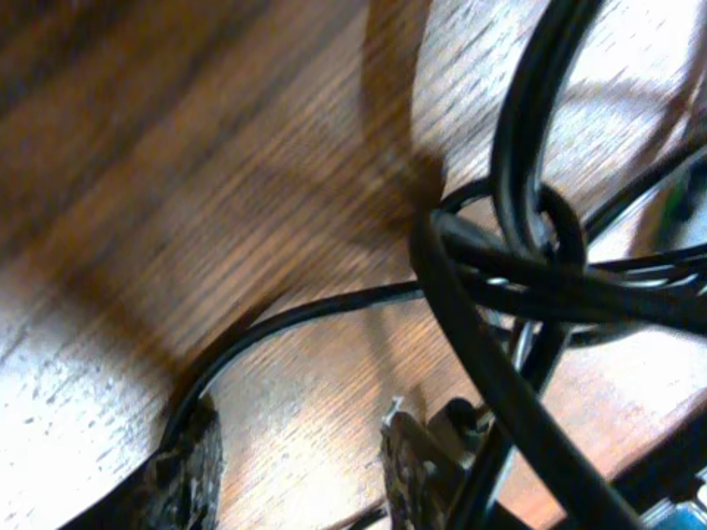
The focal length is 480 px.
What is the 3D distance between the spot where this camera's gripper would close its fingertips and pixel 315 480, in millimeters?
41

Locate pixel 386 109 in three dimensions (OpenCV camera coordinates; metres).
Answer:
(0.005, -0.023, 0.072)

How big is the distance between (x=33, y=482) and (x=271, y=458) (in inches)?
1.95

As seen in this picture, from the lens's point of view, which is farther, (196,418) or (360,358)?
(360,358)

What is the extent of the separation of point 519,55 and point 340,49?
3.2cm

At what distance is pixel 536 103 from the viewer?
7.3cm

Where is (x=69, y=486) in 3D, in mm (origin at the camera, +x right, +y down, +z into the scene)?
(-54, 42, 85)

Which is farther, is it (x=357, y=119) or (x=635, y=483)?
(x=635, y=483)

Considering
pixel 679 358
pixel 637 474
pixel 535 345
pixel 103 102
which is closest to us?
pixel 103 102

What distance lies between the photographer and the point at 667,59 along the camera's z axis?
3.73 inches

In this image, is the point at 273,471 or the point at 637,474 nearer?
the point at 273,471

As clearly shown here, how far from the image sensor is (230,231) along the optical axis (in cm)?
7.1

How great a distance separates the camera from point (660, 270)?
12.6 cm

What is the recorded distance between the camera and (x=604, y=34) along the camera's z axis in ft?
0.274

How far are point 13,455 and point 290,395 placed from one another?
0.167 feet

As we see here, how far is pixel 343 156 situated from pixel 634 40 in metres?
0.058

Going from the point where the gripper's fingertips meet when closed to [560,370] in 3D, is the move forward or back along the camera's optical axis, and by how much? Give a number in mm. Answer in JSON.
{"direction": "forward", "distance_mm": 63}

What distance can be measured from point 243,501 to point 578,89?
116 mm

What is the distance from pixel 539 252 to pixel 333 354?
4.4 centimetres

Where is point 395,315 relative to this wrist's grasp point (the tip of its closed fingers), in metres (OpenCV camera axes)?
(0.018, -0.023, 0.007)

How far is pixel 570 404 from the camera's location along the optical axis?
0.591ft

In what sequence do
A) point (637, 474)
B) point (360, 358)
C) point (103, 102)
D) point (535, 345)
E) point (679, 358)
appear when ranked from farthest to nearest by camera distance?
point (637, 474) → point (679, 358) → point (360, 358) → point (535, 345) → point (103, 102)

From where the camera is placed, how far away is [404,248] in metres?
0.091

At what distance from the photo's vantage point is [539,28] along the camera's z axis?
0.230 ft

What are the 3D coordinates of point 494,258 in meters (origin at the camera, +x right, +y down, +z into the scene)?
(0.021, -0.001, 0.075)

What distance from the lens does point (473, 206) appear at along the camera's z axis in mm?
92

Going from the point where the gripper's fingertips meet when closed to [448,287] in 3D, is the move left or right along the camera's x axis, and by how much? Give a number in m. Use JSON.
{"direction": "right", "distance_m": 0.021}
